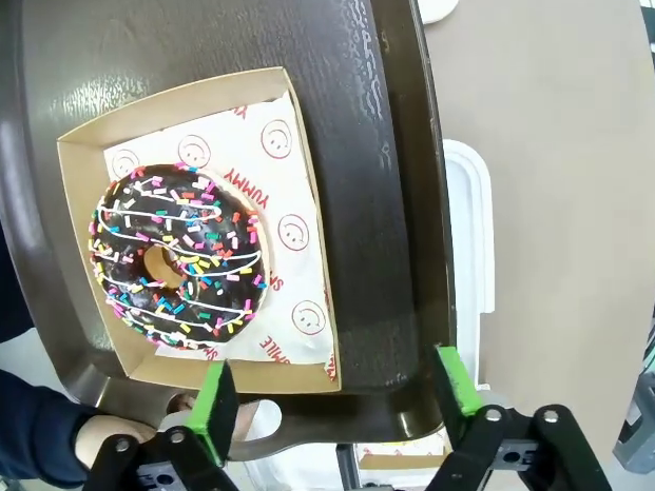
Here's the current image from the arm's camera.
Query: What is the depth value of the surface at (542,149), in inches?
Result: The surface at (542,149) sits about 13.5 in away.
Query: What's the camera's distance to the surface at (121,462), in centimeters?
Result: About 7.7 cm from the camera.
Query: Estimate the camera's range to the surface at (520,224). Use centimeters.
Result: It's roughly 36.8 cm from the lens.
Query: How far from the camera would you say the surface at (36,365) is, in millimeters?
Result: It's about 1833 mm away.
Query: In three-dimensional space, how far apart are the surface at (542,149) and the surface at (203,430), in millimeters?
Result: Best guess: 387 mm.
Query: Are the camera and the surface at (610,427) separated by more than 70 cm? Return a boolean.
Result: False
